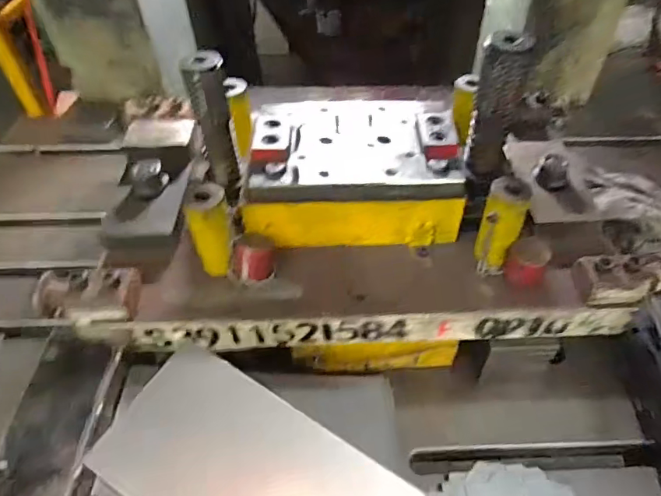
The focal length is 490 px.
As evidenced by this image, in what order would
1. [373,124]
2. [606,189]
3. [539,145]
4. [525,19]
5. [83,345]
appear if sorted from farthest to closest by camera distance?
[525,19], [606,189], [539,145], [373,124], [83,345]

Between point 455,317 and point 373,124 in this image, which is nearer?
point 455,317

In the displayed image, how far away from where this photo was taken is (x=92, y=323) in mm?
498

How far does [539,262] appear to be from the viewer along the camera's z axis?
0.478 m

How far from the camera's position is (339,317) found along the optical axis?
503 mm

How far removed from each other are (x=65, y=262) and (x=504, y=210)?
66.2 centimetres

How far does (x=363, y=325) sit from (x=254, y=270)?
4.93 inches

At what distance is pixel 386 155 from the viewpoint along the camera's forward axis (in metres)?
0.528

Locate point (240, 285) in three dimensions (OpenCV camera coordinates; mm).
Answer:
(-95, 40, 526)

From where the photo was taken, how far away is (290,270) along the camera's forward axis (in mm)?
534

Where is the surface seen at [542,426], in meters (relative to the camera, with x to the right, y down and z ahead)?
(0.247, 0.208, 0.557)

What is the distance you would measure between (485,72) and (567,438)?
41.2 cm

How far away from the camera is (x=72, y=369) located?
0.483 m

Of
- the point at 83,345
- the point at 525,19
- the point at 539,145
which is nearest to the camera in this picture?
the point at 83,345

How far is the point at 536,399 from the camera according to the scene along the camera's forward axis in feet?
1.875

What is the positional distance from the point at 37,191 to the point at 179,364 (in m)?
0.578

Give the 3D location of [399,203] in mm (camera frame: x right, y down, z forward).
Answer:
(73, -47, 517)

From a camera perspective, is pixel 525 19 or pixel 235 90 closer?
pixel 235 90

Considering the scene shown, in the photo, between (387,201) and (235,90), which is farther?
(235,90)

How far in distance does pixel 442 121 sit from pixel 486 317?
225 mm

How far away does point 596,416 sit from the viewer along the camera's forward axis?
550mm

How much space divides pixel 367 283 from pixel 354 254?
38 millimetres

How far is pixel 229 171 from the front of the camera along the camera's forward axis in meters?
0.570
